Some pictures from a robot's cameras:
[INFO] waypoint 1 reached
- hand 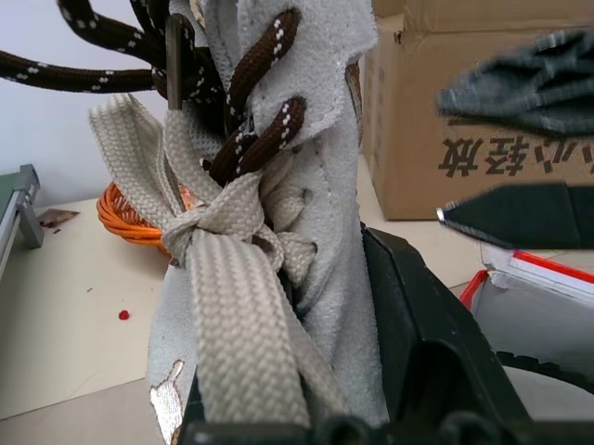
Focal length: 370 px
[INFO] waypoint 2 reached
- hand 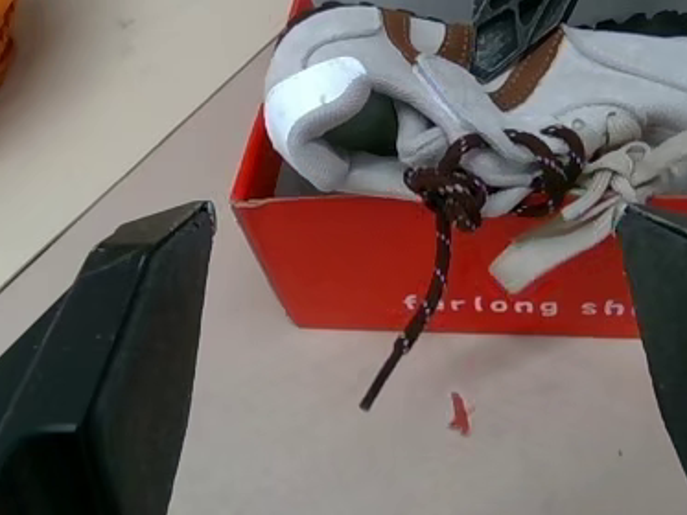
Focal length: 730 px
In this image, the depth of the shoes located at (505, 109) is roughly 20.6 cm.
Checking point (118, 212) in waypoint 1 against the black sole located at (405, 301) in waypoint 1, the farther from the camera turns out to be point (118, 212) in waypoint 1.
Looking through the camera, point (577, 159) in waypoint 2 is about 19.5 cm away.
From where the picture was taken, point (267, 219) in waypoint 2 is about 24.2 cm away.
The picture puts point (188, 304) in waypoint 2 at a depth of 9.2 cm.
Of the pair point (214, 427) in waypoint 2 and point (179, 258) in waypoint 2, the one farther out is point (214, 427) in waypoint 2.
